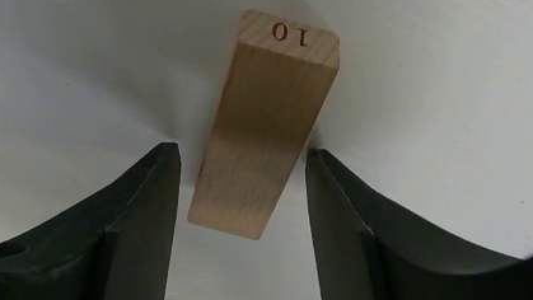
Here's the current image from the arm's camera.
Input: How much jaw opening does the wood block at (x=283, y=70) require?
Output: 1 inch
